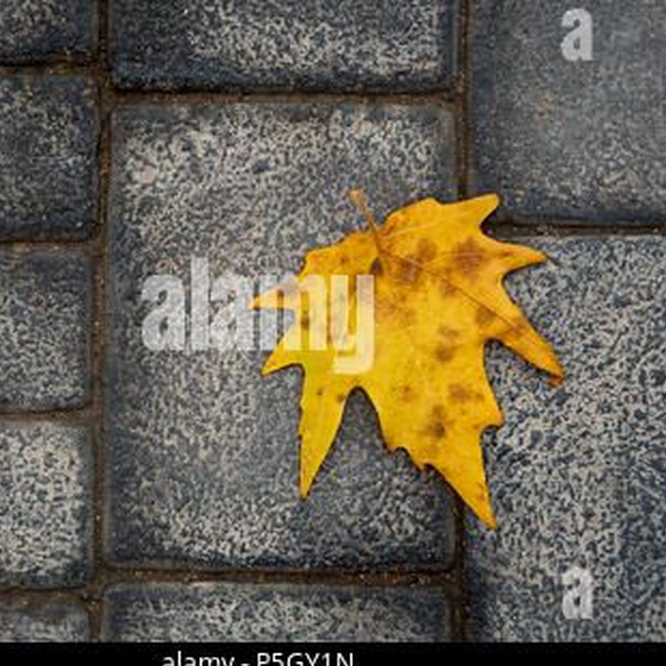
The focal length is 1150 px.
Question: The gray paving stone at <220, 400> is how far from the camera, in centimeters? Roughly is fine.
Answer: It's 54cm away.

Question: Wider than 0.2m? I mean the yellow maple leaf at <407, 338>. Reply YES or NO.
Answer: NO

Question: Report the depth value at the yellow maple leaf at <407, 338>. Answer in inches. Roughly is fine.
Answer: Close to 20in.

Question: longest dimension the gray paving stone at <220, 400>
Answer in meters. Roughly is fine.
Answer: around 0.22m

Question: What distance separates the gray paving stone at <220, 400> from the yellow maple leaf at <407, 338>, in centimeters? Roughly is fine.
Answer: Roughly 9cm in a straight line.

